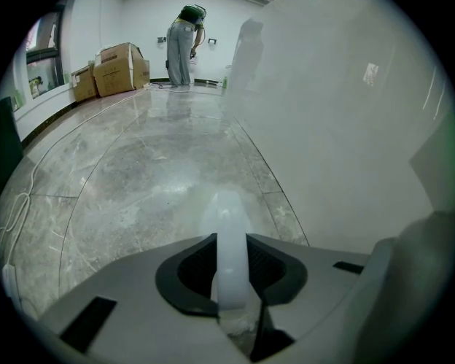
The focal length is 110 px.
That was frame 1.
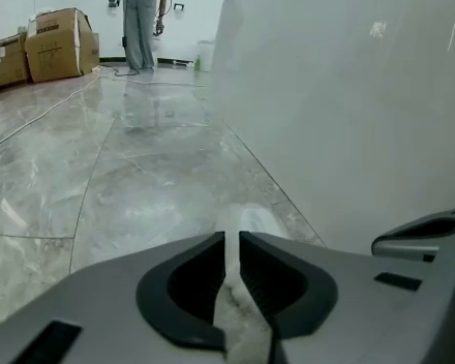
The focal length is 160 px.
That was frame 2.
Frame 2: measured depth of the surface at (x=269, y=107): 393 millimeters.
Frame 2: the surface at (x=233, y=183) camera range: 384 millimeters.
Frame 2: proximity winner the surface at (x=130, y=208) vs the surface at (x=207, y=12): The surface at (x=130, y=208).
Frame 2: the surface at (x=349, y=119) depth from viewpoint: 217 millimeters.
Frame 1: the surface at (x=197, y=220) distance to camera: 162 millimeters.
